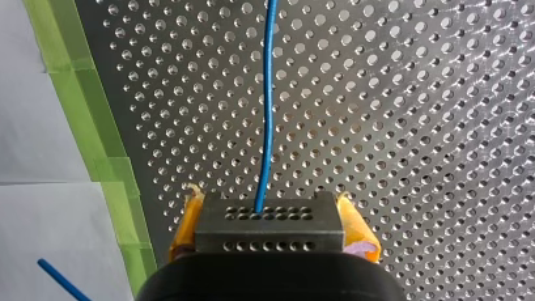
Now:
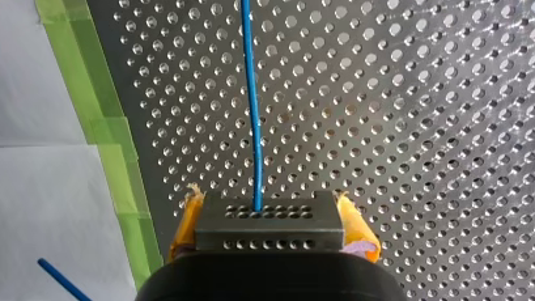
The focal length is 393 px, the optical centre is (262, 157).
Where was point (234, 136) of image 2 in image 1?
[231, 174]
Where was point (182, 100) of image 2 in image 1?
[182, 141]
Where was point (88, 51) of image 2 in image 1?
[92, 98]
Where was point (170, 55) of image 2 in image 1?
[171, 102]
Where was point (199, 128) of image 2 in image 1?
[198, 167]
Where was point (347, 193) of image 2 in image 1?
hidden
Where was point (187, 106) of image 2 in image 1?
[187, 148]
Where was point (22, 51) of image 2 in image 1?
[28, 97]
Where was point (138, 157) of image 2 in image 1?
[139, 193]
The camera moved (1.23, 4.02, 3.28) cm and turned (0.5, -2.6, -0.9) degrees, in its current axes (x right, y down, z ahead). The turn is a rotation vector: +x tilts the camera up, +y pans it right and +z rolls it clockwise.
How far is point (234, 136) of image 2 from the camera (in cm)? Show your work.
Same point in image 1: (231, 174)
Lens distortion: small
With the camera's turn undone = (231, 174) rotated by (-0.5, 2.6, 0.9) degrees = (249, 177)
Shift in y = 177 - 136 = 41 px
Pixels from centre = 177 - 157 = 20 px
Depth = (focal length · move down - pixels from centre · move ahead) / shift = (393 · 4.02 - 20 · 3.28) / 41 = (1579.86 - 65.6) / 41 = 1514.26 / 41 = 36.9 cm
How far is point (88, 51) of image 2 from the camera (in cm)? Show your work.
Same point in image 1: (92, 98)
Lens distortion: small
With the camera's turn undone = (92, 98) rotated by (-0.5, 2.6, 0.9) degrees = (114, 100)
Shift in y = 100 - 51 = 49 px
Pixels from centre = 100 - 157 = -57 px
Depth = (focal length · move down - pixels from centre · move ahead) / shift = (393 · 4.02 - (-57) · 3.28) / 49 = (1579.86 - (-186.96)) / 49 = 1766.82 / 49 = 36.1 cm
